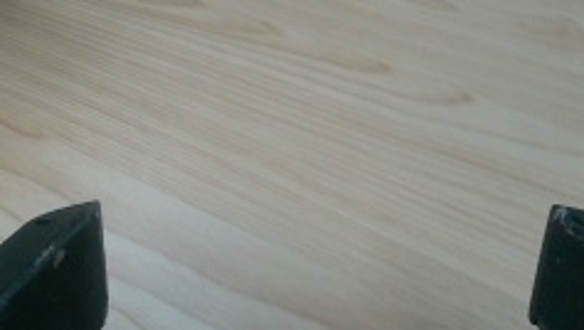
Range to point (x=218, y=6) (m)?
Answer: ~0.24 metres
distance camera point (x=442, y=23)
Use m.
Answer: ~0.24 metres
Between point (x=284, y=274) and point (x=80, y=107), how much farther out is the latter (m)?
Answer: ~0.04 metres
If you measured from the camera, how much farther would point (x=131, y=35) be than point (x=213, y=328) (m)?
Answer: ~0.08 metres
